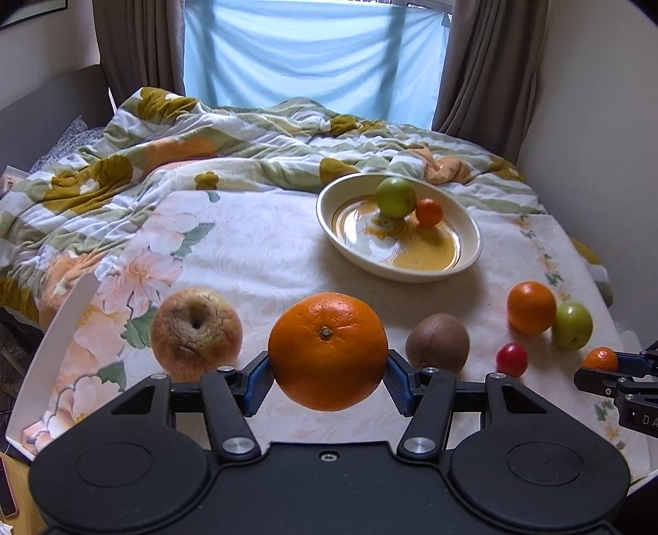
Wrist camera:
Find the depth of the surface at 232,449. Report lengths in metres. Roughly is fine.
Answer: 0.06 metres
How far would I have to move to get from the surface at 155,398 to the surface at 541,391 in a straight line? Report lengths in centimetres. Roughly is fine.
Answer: 31 centimetres
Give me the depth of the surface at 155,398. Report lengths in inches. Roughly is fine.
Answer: 3 inches
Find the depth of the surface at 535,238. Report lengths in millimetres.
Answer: 404 millimetres
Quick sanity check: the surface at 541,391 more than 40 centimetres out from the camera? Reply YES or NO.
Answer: NO
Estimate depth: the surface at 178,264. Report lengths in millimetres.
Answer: 304 millimetres
